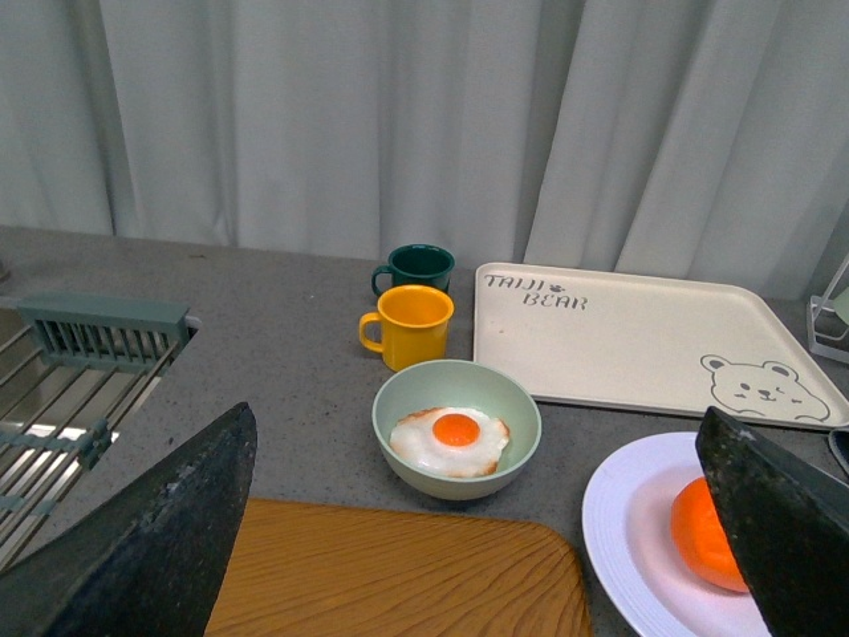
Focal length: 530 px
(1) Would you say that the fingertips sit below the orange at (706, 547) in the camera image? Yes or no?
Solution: No.
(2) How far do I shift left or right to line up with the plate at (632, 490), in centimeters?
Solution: Right: 15 cm.
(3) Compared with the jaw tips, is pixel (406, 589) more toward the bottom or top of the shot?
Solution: Bottom.
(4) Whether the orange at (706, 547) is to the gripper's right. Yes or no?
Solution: Yes.
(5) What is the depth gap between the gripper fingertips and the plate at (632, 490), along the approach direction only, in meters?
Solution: Approximately 0.21 m.
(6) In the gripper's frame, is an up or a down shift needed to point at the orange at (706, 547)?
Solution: Down.
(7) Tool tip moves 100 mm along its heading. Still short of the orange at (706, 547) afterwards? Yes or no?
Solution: Yes.
